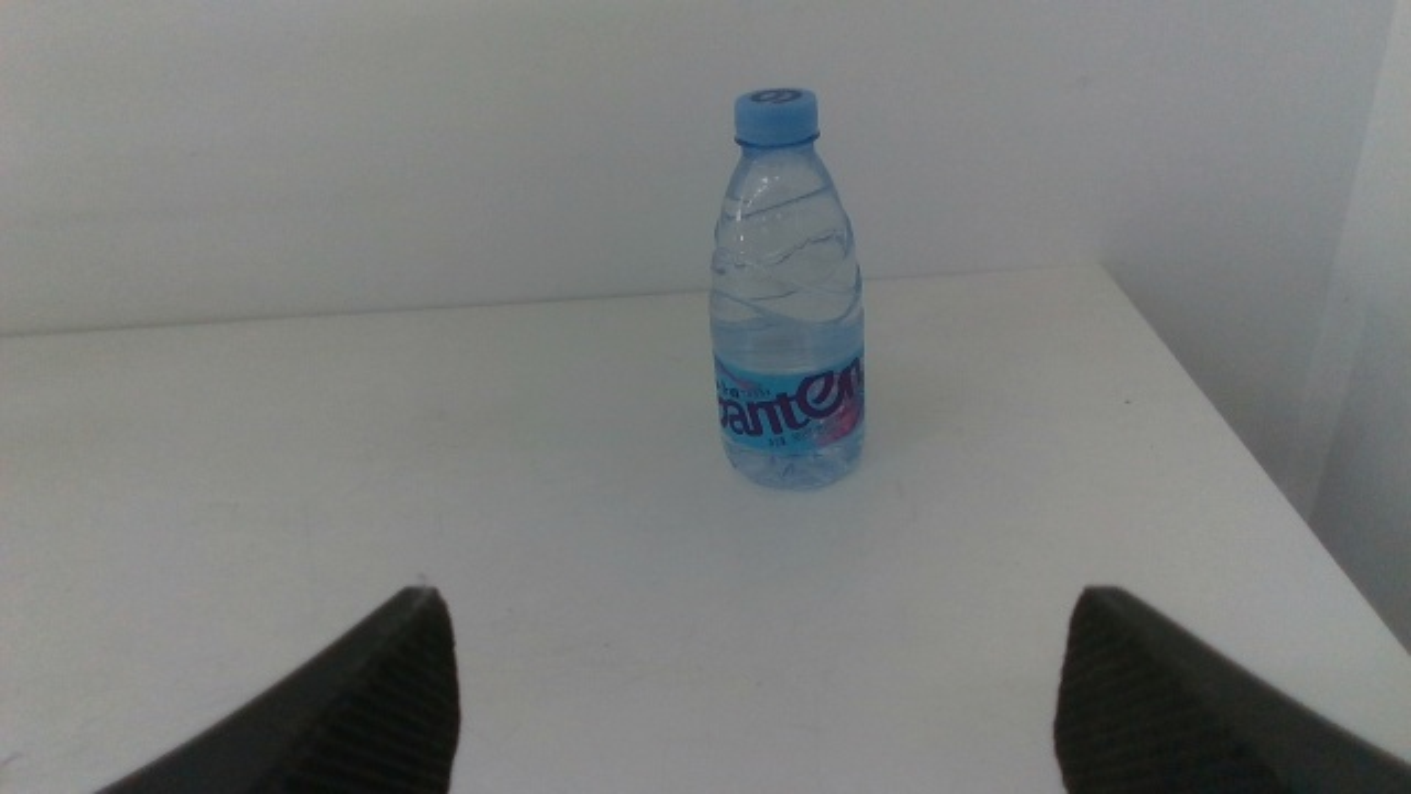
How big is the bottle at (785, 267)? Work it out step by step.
Real size ≈ 16.5 cm
Endpoints: (781, 89), (790, 488)
Apparent size = sqrt((790 - 781)^2 + (488 - 89)^2) = 399 px
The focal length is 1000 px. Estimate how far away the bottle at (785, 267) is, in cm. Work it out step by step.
Depth = focal length * real size / apparent size = 1000 * 16.5 / 399 = 41.4 cm
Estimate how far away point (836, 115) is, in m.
0.592
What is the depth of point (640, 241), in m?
0.636
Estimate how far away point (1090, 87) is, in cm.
57.8
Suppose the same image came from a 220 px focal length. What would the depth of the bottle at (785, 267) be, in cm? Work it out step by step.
Depth = focal length * real size / apparent size = 220 * 16.5 / 399 = 9.1 cm
